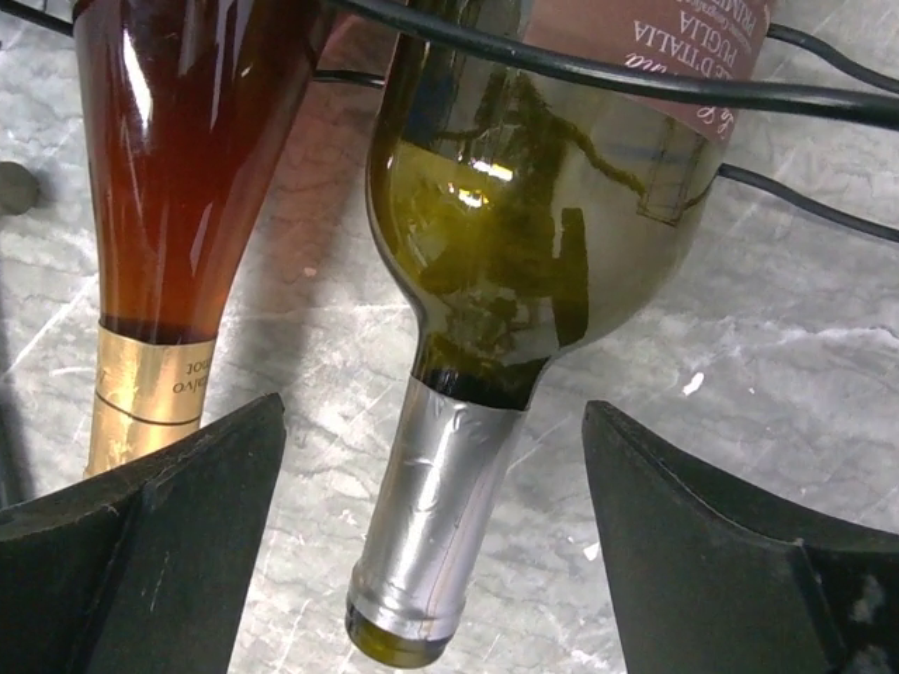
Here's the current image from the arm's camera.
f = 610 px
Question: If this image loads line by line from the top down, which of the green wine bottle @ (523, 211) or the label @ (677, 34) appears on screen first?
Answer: The label.

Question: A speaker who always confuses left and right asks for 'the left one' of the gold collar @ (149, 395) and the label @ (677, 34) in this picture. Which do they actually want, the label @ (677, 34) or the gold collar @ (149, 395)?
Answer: The label.

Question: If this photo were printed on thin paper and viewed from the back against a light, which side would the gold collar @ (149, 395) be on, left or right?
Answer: Right.

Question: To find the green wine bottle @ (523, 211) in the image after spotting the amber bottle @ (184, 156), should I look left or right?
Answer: Right.

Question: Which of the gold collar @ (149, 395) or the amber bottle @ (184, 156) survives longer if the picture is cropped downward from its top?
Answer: The gold collar.

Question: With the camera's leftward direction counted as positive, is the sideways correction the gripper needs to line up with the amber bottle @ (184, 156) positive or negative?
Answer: Positive.

